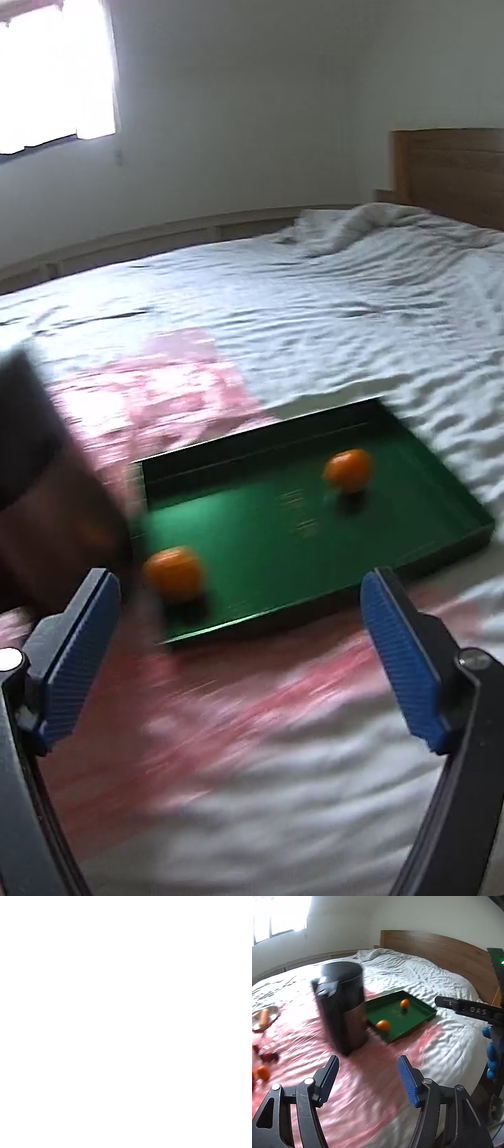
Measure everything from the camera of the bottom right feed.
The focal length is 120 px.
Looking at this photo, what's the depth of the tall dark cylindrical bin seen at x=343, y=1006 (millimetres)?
240
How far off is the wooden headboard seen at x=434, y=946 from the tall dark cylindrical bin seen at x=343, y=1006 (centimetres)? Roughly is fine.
133
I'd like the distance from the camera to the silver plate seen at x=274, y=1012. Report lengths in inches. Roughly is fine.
18
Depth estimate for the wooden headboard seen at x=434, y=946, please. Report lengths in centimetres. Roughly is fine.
102
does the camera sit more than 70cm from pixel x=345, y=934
Yep.
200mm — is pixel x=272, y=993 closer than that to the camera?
Nope.
